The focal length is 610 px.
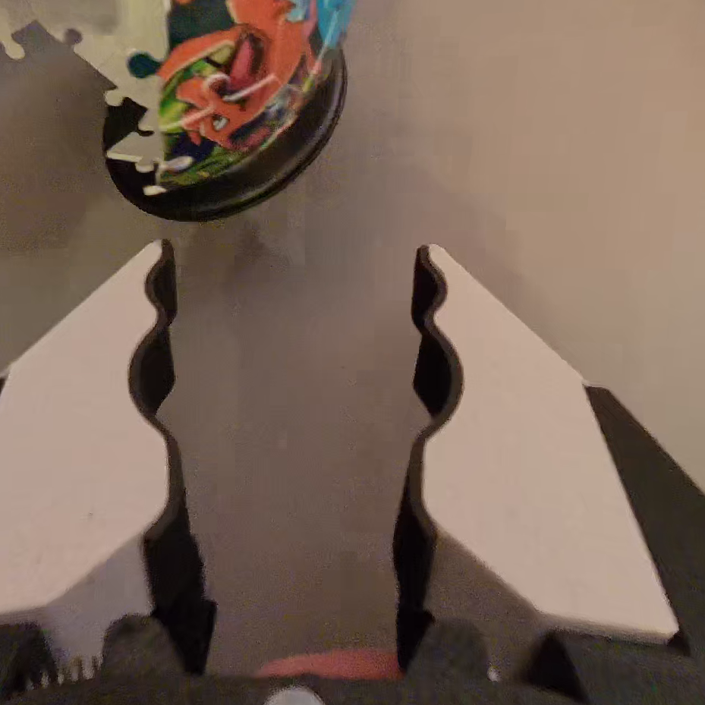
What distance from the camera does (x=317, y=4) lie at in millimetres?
125

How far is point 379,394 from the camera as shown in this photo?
0.164 m

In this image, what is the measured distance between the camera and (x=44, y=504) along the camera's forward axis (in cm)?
7.1

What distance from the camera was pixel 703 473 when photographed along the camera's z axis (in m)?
0.143

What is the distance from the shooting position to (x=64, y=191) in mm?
211

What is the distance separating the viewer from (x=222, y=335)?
180 mm

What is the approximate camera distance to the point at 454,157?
17.9 centimetres

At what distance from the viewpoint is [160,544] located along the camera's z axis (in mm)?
71

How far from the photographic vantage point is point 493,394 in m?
0.093
